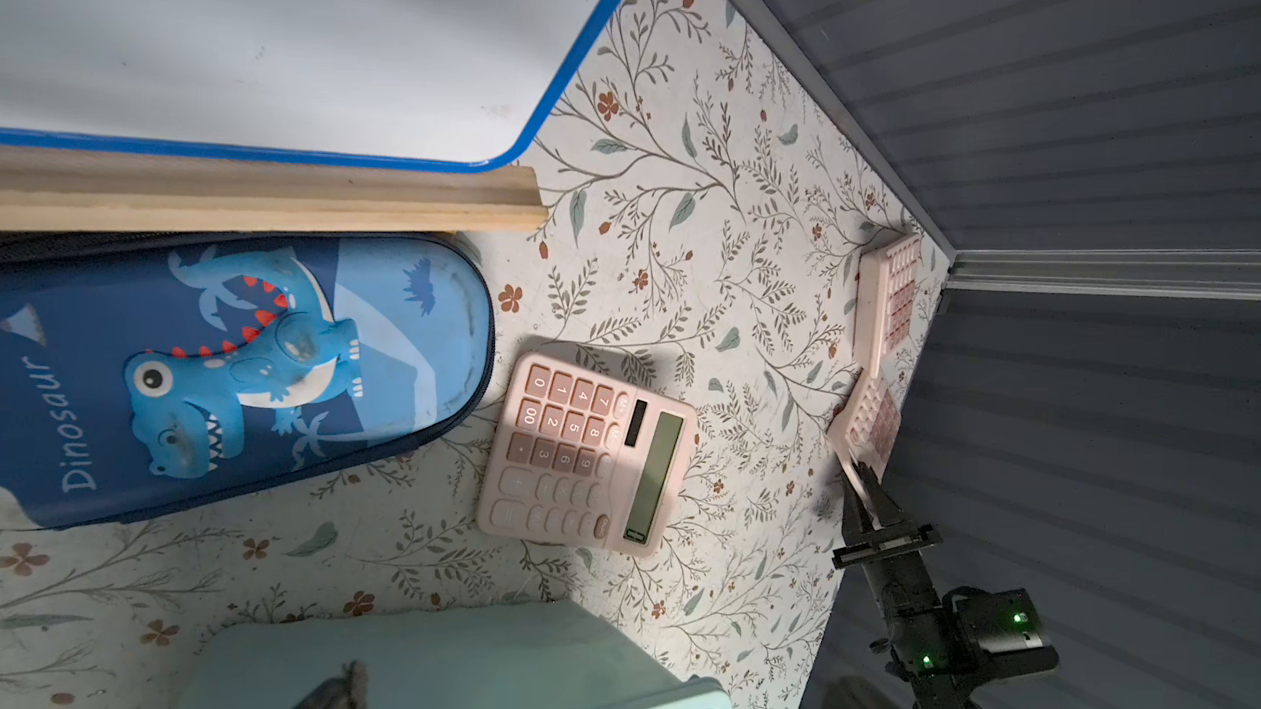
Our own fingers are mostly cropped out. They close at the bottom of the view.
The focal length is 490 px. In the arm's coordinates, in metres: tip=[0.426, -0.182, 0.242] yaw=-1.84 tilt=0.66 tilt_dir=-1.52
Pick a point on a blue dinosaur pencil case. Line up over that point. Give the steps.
Blue dinosaur pencil case: pixel (129, 378)
Spot straight below the gripper: (361, 446)
Error right in the picture ~ -0.079 m
Error up in the picture ~ 0.042 m
Picture right, in the arm's axes = (cos(yaw), sin(yaw)) = (cos(-1.84), sin(-1.84)) = (-0.266, -0.964)
Picture up, in the arm's axes = (-sin(yaw), cos(yaw)) = (0.964, -0.266)
Move = error right * picture right + error up * picture up = -0.079 * (-0.266, -0.964) + 0.042 * (0.964, -0.266) = (0.062, 0.065) m
Goal = tip + move = (0.426, -0.182) + (0.062, 0.065) = (0.488, -0.117) m
Distance to move = sqrt(0.062**2 + 0.065**2) = 0.090 m
Lined up before the move (within 0.02 m)? 0.090 >= 0.02, so no
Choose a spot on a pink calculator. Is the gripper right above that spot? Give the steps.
Pink calculator: pixel (595, 441)
Spot straight below the gripper: (361, 446)
Error right in the picture ~ 0.152 m
Error up in the picture ~ -0.028 m
Picture right, in the arm's axes = (cos(yaw), sin(yaw)) = (cos(-1.84), sin(-1.84)) = (-0.266, -0.964)
Picture up, in the arm's axes = (-sin(yaw), cos(yaw)) = (0.964, -0.266)
Move = error right * picture right + error up * picture up = 0.152 * (-0.266, -0.964) + (-0.028) * (0.964, -0.266) = (-0.067, -0.139) m
Goal = tip + move = (0.426, -0.182) + (-0.067, -0.139) = (0.359, -0.321) m
Distance to move = sqrt((-0.067)**2 + (-0.139)**2) = 0.154 m
Lined up (within 0.02 m)? 0.154 >= 0.02, so no
